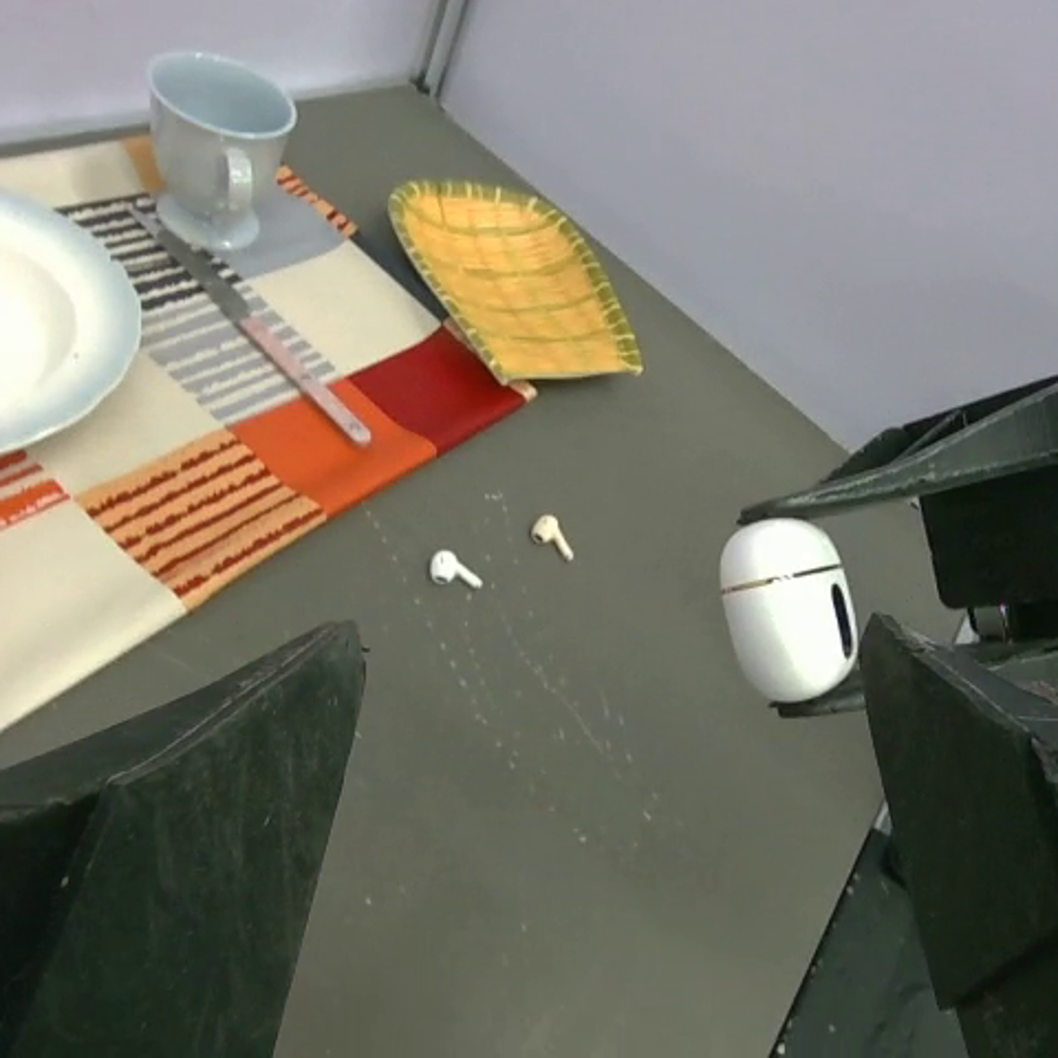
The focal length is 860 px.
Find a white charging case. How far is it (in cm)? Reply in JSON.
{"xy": [790, 607], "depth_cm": 19.8}
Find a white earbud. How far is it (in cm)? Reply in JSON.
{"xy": [446, 567], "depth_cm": 49.1}
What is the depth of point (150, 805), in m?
0.08
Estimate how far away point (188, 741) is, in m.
0.09
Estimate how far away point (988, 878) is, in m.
0.10
